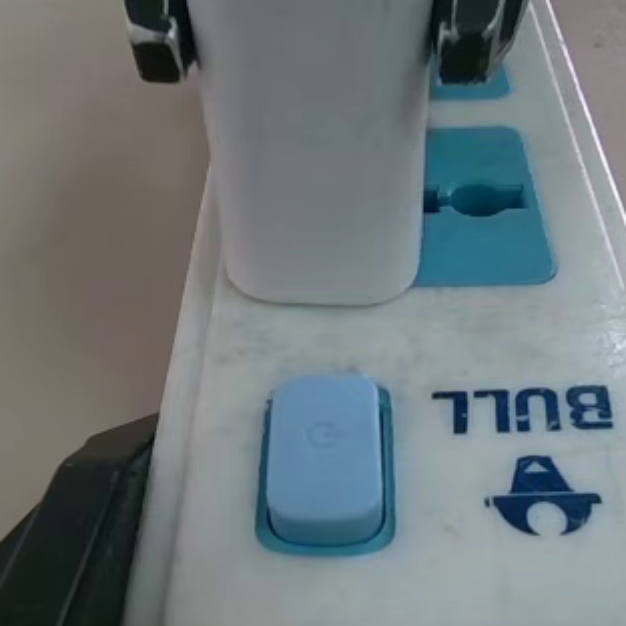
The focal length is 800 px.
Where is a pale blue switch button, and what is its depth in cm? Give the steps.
Location: (326, 468)
Opposite edges: (267, 460), (382, 460)
Size in pixels = 382 - 267 = 115 px
Physical size ≈ 1.1 cm
Distance from the camera = focal length · physical size / size in pixels = 800 · 1.1 / 115 = 7.7 cm
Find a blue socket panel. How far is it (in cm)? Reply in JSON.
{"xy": [488, 209], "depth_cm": 10.9}
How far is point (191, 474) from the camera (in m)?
0.079
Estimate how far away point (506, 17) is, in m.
0.072
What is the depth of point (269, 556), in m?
0.073
